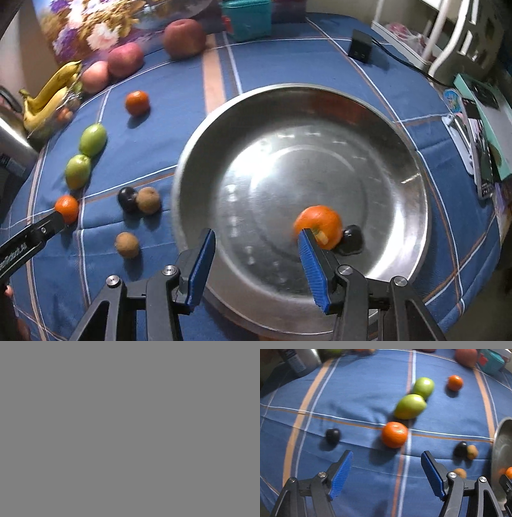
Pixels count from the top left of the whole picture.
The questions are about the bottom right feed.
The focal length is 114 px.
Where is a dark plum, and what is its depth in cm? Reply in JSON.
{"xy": [333, 436], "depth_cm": 16.4}
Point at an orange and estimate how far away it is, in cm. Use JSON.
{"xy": [395, 434], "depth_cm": 15.2}
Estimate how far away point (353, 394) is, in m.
0.215
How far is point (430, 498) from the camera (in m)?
0.139
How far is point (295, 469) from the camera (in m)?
0.156
